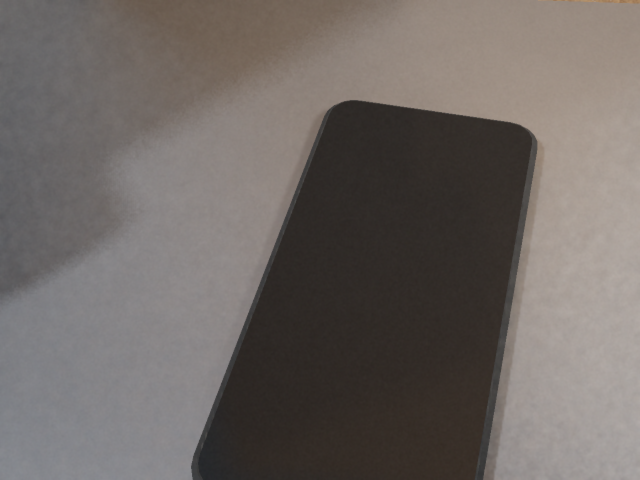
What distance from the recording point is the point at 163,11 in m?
0.352

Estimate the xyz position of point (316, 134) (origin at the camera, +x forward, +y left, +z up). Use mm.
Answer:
(304, 1, 36)

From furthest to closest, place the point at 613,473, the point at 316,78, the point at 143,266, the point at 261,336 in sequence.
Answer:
the point at 316,78, the point at 143,266, the point at 261,336, the point at 613,473

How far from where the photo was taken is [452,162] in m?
0.281

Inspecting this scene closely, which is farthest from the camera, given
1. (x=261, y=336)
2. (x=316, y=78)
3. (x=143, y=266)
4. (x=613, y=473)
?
(x=316, y=78)

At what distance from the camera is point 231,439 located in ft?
0.734

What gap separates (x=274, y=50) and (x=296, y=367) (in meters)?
0.144

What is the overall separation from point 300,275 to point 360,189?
3.7 cm

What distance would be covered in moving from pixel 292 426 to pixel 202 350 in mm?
40

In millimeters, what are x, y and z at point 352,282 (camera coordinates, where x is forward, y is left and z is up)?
(253, -9, -12)

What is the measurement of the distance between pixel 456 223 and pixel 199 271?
3.09 inches

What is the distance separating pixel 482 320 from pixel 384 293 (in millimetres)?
28

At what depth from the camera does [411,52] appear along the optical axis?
1.079 ft

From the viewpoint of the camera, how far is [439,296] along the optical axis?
0.248 m

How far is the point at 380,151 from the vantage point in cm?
28.6

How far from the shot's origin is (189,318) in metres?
0.258

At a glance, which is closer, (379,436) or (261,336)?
(379,436)

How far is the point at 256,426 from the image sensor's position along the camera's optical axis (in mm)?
226

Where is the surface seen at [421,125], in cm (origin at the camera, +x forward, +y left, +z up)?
(29.2, -3.3, 3.8)

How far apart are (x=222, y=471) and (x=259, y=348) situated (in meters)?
0.036

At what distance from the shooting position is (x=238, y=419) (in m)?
0.227

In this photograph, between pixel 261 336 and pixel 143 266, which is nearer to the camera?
pixel 261 336

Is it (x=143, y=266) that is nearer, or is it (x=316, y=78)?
(x=143, y=266)
